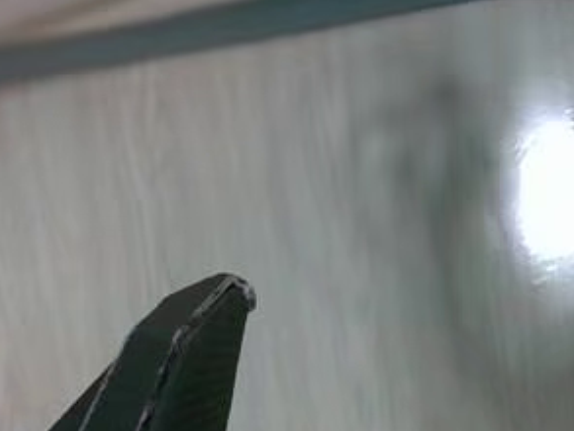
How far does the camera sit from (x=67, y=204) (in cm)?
75.2

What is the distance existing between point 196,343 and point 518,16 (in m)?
0.607

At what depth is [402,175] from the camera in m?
0.675

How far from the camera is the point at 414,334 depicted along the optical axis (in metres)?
0.679

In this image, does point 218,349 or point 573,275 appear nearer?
point 218,349

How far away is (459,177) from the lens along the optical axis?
26.10 inches

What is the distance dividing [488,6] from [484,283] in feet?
0.766

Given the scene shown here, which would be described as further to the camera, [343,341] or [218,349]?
[343,341]

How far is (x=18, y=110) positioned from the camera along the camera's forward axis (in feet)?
2.490

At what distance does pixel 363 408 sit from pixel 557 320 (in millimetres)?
182

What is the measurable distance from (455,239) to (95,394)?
23.69 inches

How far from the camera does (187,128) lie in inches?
28.34

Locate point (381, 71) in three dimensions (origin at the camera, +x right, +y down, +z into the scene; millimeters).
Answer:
(80, -123, 672)

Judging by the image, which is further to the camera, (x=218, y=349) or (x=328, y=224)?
(x=328, y=224)

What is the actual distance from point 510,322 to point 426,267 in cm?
8.5

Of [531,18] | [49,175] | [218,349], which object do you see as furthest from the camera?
[49,175]

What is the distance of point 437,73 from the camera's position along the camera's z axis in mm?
660

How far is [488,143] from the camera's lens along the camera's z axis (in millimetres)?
654

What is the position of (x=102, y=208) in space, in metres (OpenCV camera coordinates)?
(-0.159, -0.007, 0.744)

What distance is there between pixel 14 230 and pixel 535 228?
461 millimetres

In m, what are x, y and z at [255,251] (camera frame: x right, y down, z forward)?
(-0.025, 0.031, 0.710)

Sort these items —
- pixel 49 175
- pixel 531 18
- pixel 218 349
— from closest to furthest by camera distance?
pixel 218 349
pixel 531 18
pixel 49 175

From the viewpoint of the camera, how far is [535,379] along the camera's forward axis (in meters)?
0.658
